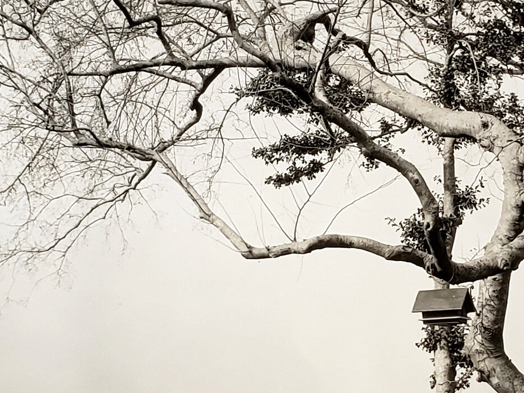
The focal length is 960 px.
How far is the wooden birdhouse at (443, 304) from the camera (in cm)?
436.7
